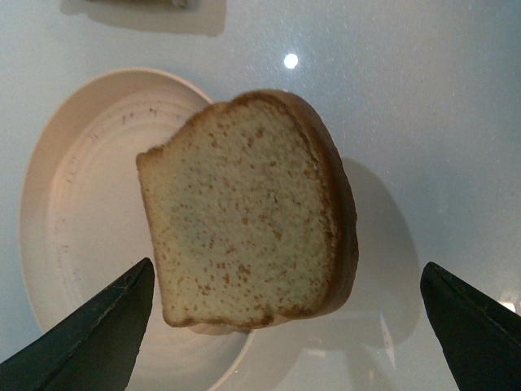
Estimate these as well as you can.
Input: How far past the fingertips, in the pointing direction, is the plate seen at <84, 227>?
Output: 13.8 cm along the approach axis.
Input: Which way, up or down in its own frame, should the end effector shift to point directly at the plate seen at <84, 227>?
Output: Go down.
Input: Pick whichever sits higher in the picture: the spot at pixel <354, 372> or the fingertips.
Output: In the picture, the fingertips appear higher than the spot at pixel <354, 372>.
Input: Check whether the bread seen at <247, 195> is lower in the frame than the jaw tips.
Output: No.
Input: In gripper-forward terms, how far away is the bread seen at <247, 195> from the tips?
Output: Approximately 5.0 cm.
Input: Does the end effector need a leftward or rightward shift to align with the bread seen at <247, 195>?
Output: Left, as far as I can tell.
